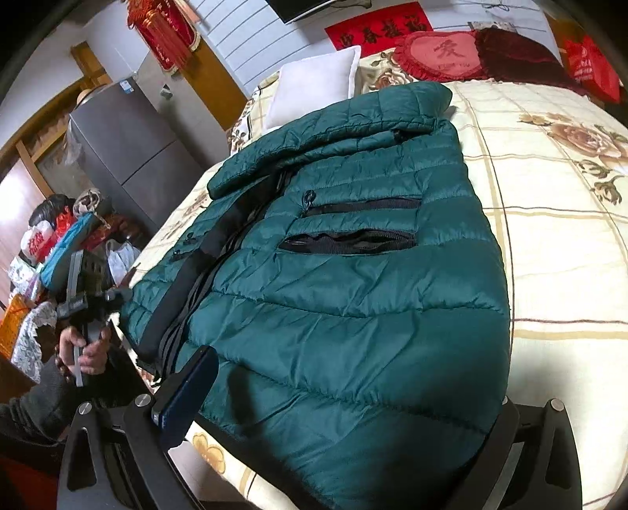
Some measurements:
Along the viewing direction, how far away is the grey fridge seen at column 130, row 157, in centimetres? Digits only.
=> 101.5
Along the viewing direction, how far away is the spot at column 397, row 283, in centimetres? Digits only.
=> 11.3
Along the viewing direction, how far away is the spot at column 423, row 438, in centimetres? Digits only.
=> 6.5
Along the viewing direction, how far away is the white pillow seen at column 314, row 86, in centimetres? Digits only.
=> 69.9
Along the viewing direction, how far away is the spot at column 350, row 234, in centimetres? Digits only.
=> 15.9
